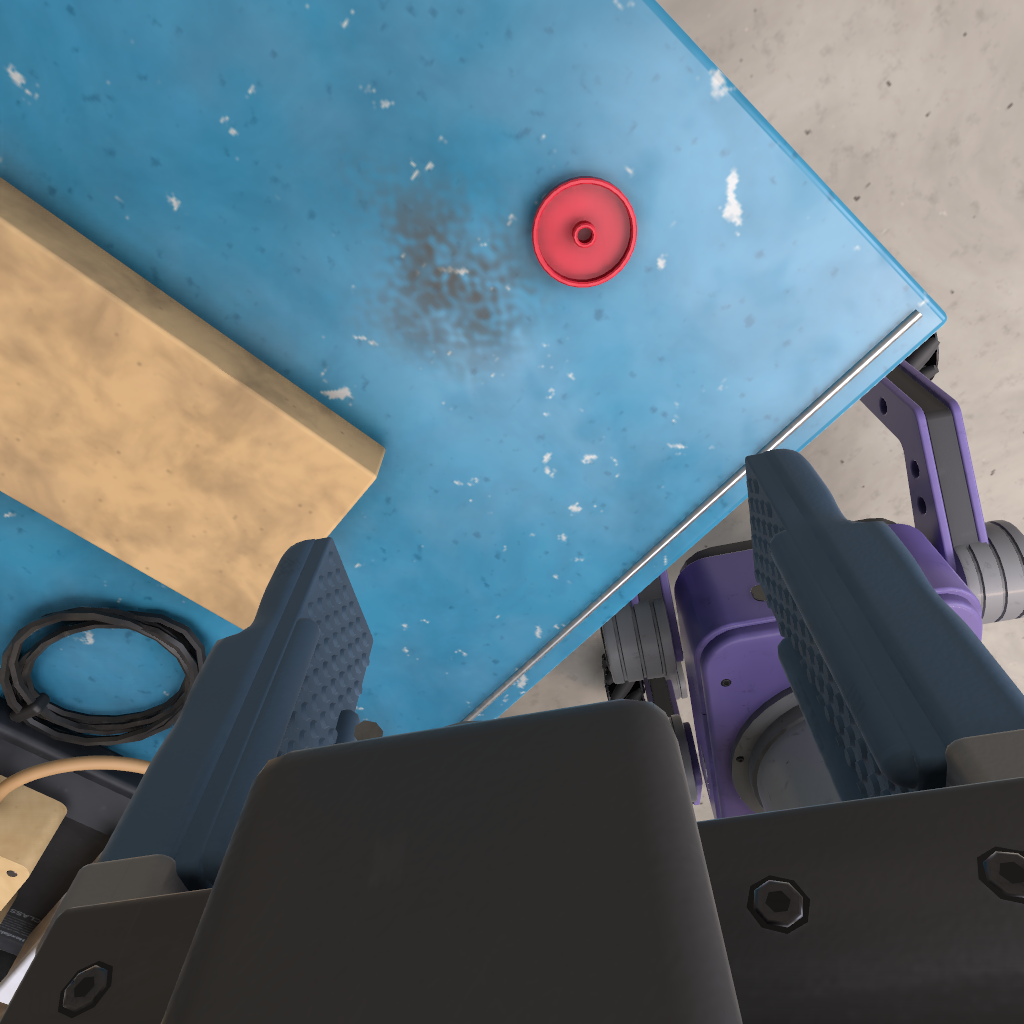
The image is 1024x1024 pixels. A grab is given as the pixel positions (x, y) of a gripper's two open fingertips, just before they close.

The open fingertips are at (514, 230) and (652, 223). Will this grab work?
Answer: Yes

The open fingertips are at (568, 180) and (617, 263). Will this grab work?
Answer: No

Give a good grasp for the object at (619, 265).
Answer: [[510, 265], [660, 197]]

